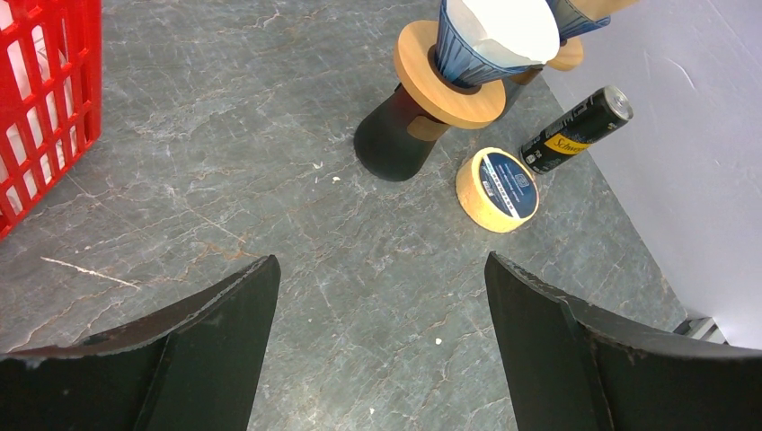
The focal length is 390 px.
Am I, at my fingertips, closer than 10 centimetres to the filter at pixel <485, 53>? No.
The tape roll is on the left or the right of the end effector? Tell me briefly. Right for the tape roll.
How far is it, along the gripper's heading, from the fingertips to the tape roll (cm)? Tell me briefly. Roughly 25.1 centimetres ahead of the tips.
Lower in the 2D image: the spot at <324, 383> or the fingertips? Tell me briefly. In the 2D image, the spot at <324, 383> appears lower than the fingertips.
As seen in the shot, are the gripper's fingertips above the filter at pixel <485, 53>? No.
